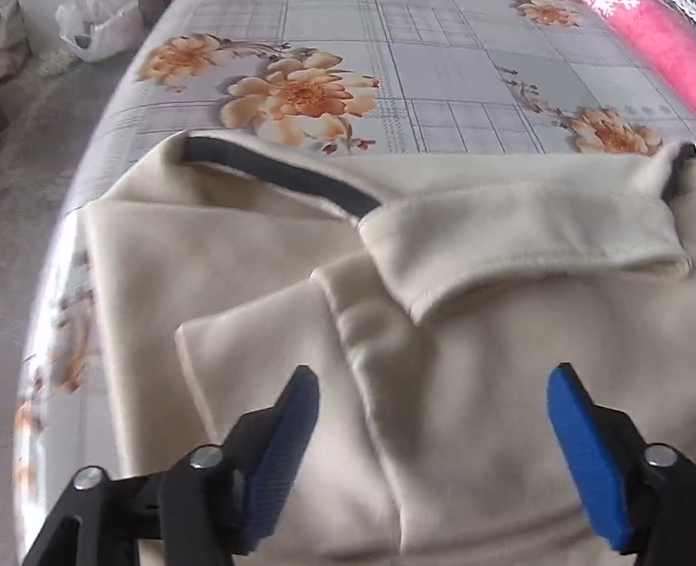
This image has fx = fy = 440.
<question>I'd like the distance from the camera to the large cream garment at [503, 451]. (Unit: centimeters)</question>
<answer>16.8 cm</answer>
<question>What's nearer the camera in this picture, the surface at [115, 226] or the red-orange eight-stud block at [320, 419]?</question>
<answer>red-orange eight-stud block not visible</answer>
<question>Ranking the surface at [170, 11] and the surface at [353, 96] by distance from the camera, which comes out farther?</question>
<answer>the surface at [170, 11]</answer>
